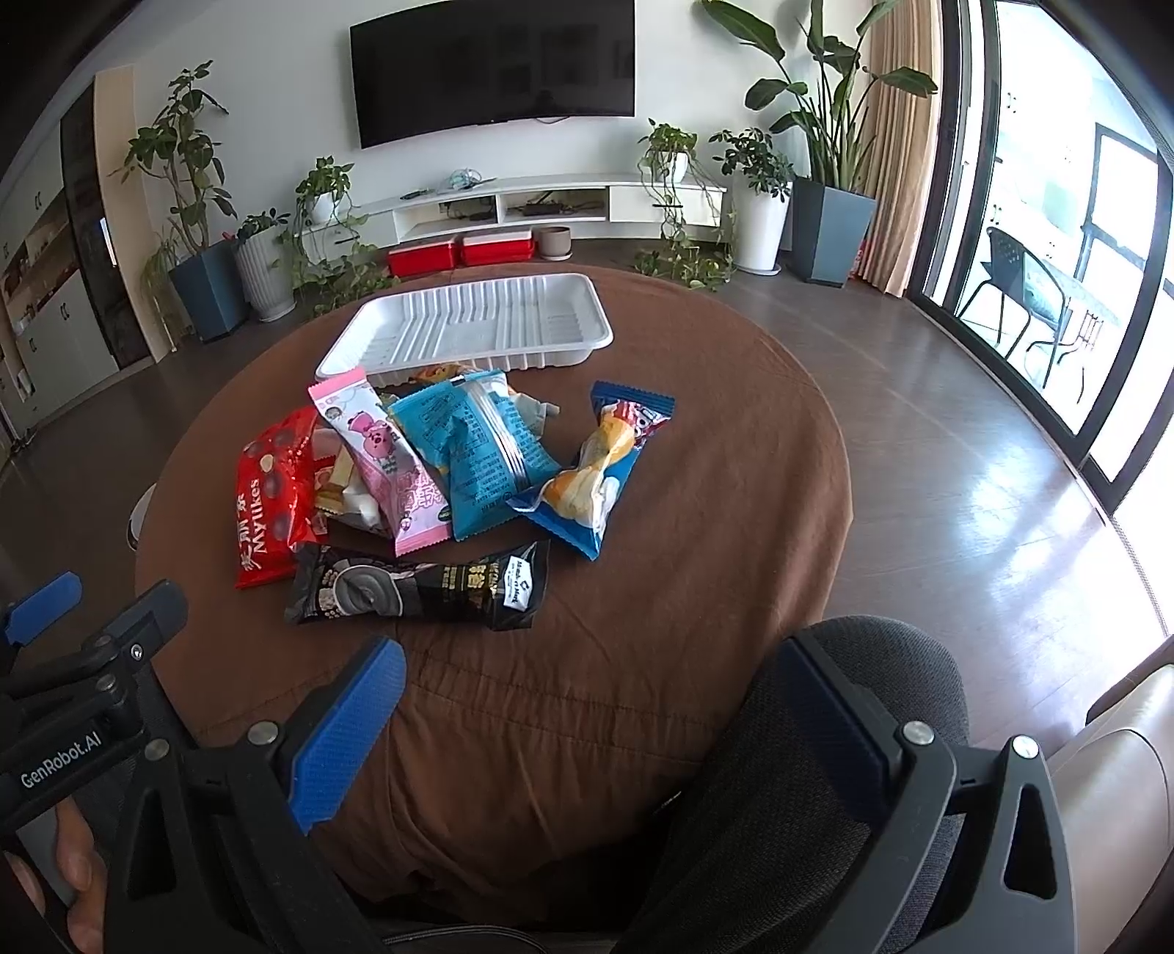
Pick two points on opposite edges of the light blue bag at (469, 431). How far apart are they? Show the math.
Actual span ≈ 9.3 cm
Opposite edges: (443, 380), (514, 516)
Span in the image = √((514 − 443)² + (516 − 380)²) = 153 px
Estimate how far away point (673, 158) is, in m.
1.434
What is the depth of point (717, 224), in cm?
168.6
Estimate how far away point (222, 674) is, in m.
0.191
